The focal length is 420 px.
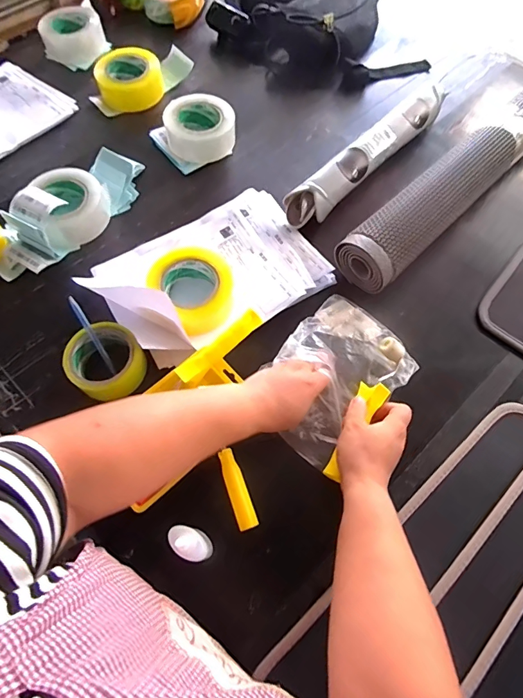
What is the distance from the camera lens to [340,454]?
1.563 ft

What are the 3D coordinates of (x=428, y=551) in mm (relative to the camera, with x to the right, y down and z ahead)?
(202, 244, 504)

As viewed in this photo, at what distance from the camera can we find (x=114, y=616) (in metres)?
0.28

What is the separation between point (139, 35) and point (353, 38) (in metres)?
0.46

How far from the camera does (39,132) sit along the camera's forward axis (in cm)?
73.7

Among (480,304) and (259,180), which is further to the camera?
(259,180)

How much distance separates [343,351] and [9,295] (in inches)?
19.06

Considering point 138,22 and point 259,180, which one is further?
point 138,22

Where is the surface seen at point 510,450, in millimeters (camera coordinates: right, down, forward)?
(330, 135, 554)

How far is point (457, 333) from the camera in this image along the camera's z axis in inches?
24.80

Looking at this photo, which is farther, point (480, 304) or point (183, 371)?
point (480, 304)

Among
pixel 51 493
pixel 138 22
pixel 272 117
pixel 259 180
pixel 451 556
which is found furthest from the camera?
pixel 138 22

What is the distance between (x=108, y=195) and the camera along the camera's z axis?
26.05 inches

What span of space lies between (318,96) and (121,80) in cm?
38.0

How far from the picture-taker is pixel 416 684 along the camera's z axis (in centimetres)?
31.0

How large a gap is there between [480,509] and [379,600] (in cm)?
24.0

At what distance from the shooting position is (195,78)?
0.83 m

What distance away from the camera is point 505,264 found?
2.210ft

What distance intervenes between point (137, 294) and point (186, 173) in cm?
30.7

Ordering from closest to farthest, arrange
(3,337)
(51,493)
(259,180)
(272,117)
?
(51,493), (3,337), (259,180), (272,117)

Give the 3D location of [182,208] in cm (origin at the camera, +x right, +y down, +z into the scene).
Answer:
(-13.1, -23.2, 69.2)

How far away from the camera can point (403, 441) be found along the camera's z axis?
50.0 centimetres

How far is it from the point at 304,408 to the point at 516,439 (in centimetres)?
30.0
